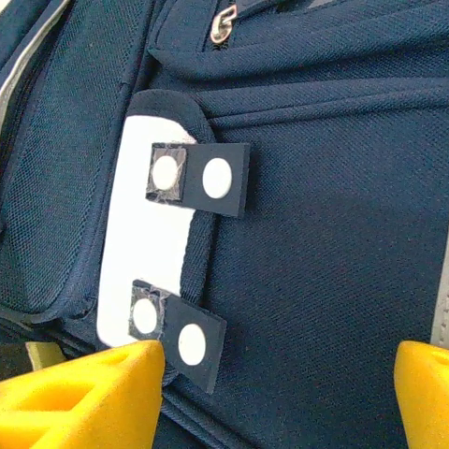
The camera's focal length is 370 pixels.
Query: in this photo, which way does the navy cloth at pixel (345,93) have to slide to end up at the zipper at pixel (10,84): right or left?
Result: left
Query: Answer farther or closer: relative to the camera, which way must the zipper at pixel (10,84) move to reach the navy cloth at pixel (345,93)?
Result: closer
